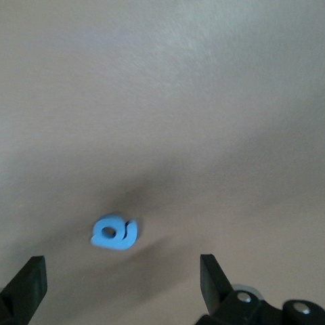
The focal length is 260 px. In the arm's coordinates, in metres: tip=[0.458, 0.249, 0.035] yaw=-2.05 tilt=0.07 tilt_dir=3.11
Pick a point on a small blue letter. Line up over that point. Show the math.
Small blue letter: at (114, 233)
Where the gripper would land: (124, 233)
Gap right in the picture ≈ -0.008 m
Gap up in the picture ≈ -0.003 m
Picture right, in the arm's axes = (cos(yaw), sin(yaw)) = (cos(-2.05), sin(-2.05)) = (-0.461, -0.887)
Picture up, in the arm's axes = (-sin(yaw), cos(yaw)) = (0.887, -0.461)
Move = gap right × picture right + gap up × picture up = -0.008 × (-0.461, -0.887) + (-0.003) × (0.887, -0.461) = (0.001, 0.008) m
Target = tip + move = (0.458, 0.249) + (0.001, 0.008) = (0.459, 0.257) m
Length of the move = √(0.001² + 0.008²) = 0.008 m
Already lined up (within 0.02 m)? 0.008 < 0.02, so yes
